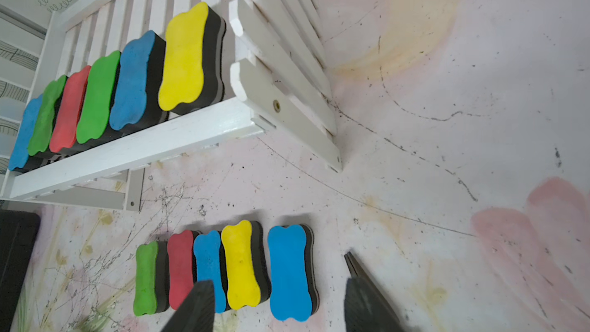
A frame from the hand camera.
<question>distance camera the blue eraser at (295, 298)
In millimeters, please. No need to be exact.</question>
<answer>232 millimeters</answer>
<question>Please tell me the depth of the green eraser at (152, 284) as seen from the camera. In millimeters, please. No need to be exact.</question>
<answer>309 millimeters</answer>
<question>Tell me how wide the blue eraser at (295, 298) is. In millimeters, please. No need to be exact.</question>
<answer>36 millimeters</answer>
<question>Report the point-to-point distance between the green eraser at (152, 284) and the blue eraser at (295, 298). In millimeters, please. No need to be exact.</question>
<answer>175 millimeters</answer>
